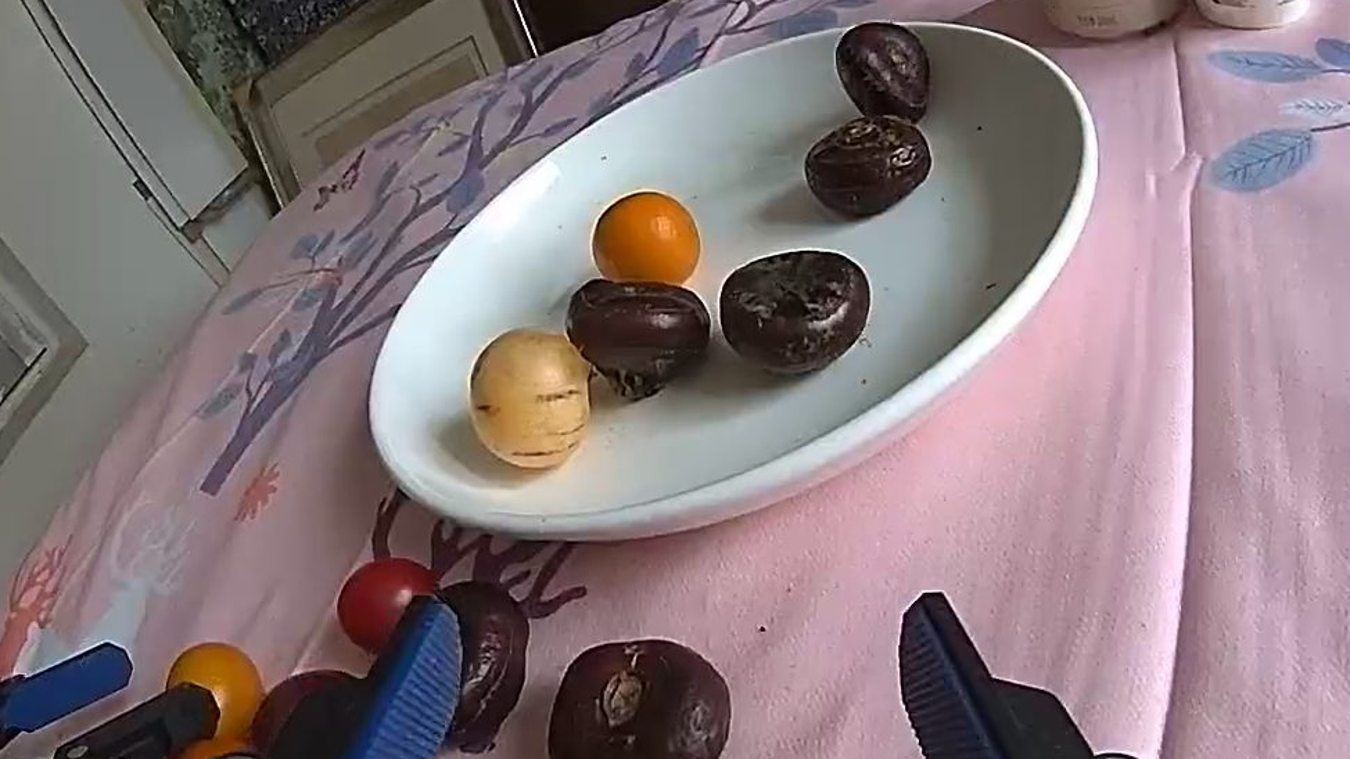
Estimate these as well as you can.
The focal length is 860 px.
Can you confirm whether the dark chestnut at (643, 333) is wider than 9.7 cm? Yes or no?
no

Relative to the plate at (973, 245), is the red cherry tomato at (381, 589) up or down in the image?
down

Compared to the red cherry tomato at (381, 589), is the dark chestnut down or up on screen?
up

